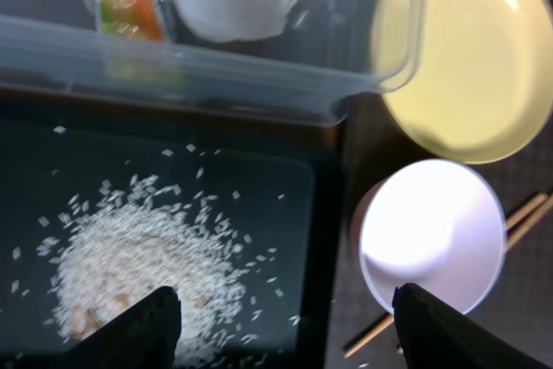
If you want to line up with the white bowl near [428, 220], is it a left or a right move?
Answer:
Right
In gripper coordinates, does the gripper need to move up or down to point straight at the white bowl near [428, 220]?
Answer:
Down
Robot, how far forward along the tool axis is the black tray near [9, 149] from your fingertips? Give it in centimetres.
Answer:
Approximately 13.6 cm
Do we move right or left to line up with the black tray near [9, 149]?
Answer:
Left
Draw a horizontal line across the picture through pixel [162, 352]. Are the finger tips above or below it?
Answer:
Above
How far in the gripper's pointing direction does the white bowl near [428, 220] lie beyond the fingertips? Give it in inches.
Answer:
Approximately 6.7 in
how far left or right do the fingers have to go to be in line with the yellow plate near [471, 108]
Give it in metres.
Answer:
0.170 m to the right
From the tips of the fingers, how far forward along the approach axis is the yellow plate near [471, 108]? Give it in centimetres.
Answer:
Approximately 22.9 cm
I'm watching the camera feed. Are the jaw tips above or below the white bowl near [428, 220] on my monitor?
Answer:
Below
